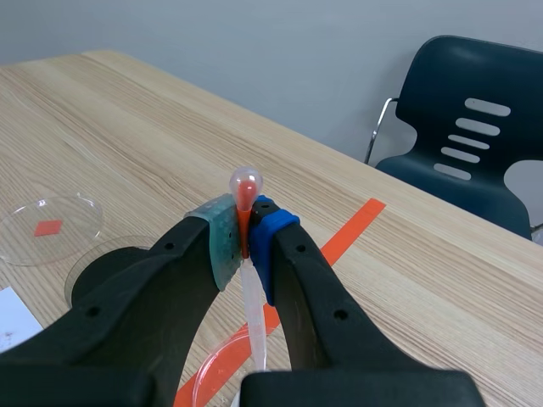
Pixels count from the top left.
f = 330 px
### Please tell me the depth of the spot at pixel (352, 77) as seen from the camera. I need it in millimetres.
In this image, the depth of the spot at pixel (352, 77) is roughly 913 millimetres.

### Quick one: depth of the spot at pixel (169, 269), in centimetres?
Looking through the camera, the spot at pixel (169, 269) is about 8.0 centimetres away.

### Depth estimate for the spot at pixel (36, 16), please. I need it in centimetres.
From the viewpoint of this photo, the spot at pixel (36, 16) is 95.0 centimetres away.

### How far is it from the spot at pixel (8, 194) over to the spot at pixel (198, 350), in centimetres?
Going straight from the spot at pixel (8, 194) to the spot at pixel (198, 350) covers 27.5 centimetres.

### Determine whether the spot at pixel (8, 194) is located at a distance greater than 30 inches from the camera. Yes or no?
No

